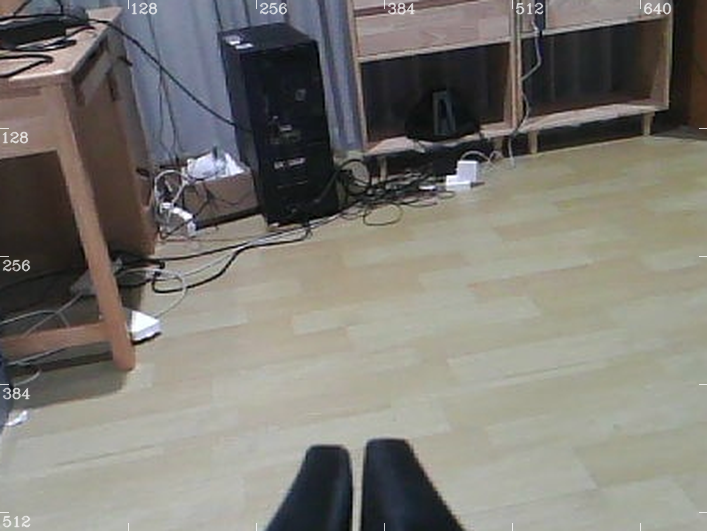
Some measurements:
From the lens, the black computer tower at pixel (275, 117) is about 250cm away.
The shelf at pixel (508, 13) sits 272cm from the camera.
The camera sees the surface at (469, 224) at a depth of 275cm.
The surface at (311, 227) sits 264cm from the camera.
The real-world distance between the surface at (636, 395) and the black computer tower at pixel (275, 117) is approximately 130cm.
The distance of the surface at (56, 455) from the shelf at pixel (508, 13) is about 189cm.
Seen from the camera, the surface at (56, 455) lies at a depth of 167cm.
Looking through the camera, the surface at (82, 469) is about 162cm away.
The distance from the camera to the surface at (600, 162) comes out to 316cm.
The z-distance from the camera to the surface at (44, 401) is 186cm.
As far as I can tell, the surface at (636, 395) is 177cm from the camera.
